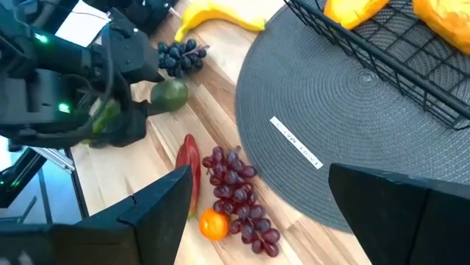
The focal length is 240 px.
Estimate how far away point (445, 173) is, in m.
0.25
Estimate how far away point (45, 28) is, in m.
0.74
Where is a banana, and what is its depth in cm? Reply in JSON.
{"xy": [201, 11], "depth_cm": 44.6}
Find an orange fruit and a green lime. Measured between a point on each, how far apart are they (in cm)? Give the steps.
Orange fruit: pixel (214, 221), depth: about 32.4 cm
Green lime: pixel (169, 94), depth: about 41.3 cm
Offset across the image: about 20.7 cm
Depth offset = 41.3 - 32.4 = 8.9 cm
Straight-line distance = sqrt(offset across the image^2 + depth offset^2) = sqrt(20.7^2 + 8.9^2) = 22.5 cm
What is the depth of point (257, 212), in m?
0.30
